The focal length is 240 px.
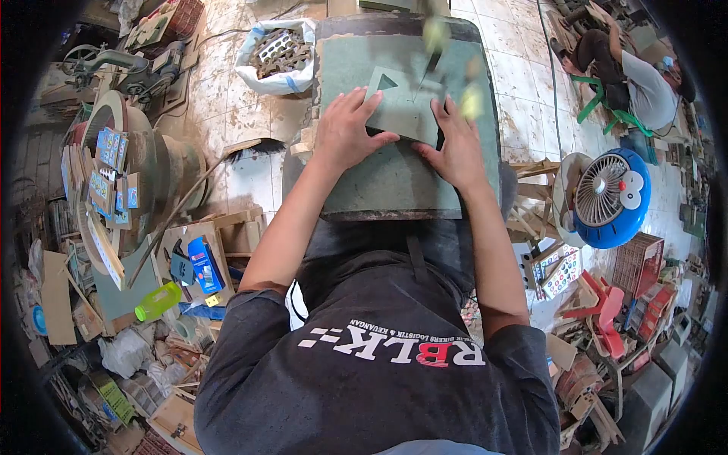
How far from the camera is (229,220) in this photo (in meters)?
0.857

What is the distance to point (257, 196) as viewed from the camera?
110.6 cm

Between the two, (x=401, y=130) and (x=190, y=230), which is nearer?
(x=401, y=130)

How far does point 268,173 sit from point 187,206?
557 mm

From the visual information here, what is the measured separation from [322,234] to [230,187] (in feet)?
3.047

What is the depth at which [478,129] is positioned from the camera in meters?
0.371

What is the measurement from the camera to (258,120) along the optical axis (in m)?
1.019

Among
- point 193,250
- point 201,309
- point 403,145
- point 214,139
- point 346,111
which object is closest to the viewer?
point 346,111

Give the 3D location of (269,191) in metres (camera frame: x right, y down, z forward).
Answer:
(-0.500, -0.207, 1.109)

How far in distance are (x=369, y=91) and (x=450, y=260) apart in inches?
14.67

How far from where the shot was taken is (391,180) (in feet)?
1.336

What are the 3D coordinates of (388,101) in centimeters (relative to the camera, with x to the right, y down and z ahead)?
(3.6, -22.5, 35.8)

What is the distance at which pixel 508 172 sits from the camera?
1.586ft

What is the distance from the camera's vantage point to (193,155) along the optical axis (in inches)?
38.10

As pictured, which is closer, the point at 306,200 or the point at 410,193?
the point at 306,200

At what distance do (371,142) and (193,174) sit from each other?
1.109m

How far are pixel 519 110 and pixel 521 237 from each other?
2.305 ft

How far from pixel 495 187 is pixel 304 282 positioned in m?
0.448

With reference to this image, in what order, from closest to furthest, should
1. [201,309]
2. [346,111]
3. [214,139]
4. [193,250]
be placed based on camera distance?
1. [346,111]
2. [193,250]
3. [201,309]
4. [214,139]

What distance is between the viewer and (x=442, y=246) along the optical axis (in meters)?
0.478

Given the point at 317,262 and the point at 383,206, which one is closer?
the point at 383,206

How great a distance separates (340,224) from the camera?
0.479 m

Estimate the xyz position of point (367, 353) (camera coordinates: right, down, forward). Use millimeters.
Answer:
(0, 137, 240)
